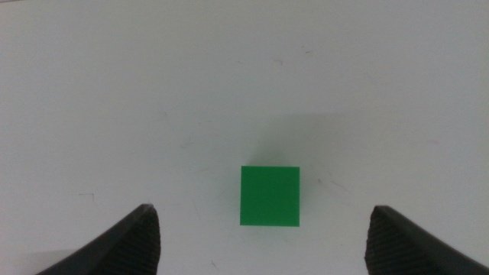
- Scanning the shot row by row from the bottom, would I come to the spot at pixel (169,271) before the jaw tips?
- Yes
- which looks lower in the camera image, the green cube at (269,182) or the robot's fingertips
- The robot's fingertips
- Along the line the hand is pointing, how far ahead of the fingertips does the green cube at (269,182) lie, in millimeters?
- Around 155 mm
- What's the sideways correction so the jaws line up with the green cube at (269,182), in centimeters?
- 1.3 cm to the right
